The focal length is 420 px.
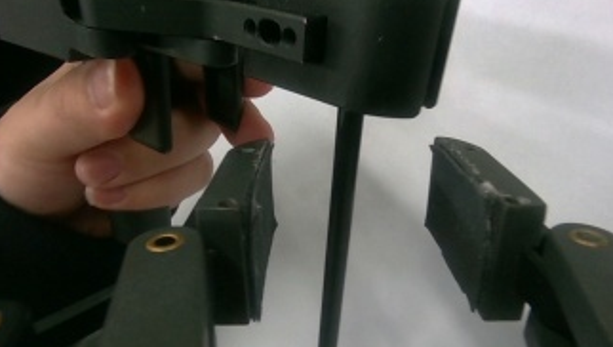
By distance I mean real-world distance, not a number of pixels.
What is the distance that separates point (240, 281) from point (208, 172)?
10.8 centimetres

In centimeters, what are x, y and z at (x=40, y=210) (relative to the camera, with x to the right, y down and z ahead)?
(-10.9, 1.5, 17.3)

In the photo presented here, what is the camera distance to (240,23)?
8.4 centimetres

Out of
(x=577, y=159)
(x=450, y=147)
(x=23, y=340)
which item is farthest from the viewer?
(x=577, y=159)

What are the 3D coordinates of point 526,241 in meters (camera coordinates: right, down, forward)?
(0.040, 0.012, 0.072)

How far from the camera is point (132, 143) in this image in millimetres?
147

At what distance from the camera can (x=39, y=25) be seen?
108 millimetres

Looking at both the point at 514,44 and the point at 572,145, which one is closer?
the point at 572,145

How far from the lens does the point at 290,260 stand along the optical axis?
0.735ft

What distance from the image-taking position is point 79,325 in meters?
0.070

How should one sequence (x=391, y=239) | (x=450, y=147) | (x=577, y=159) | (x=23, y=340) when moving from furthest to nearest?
1. (x=391, y=239)
2. (x=577, y=159)
3. (x=450, y=147)
4. (x=23, y=340)

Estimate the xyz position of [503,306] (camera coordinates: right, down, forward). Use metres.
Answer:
(0.038, 0.026, 0.078)

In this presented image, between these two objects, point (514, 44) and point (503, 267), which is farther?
point (514, 44)

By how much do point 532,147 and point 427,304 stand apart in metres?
0.074

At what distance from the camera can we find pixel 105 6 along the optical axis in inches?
3.65

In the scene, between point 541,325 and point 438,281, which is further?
point 438,281

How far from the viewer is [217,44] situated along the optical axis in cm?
9.6

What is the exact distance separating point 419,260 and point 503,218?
0.336 feet

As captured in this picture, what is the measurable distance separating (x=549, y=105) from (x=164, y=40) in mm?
145

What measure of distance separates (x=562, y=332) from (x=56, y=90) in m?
0.142

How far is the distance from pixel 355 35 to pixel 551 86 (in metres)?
0.132

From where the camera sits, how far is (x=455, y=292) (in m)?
0.151

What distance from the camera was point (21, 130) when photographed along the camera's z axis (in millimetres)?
144
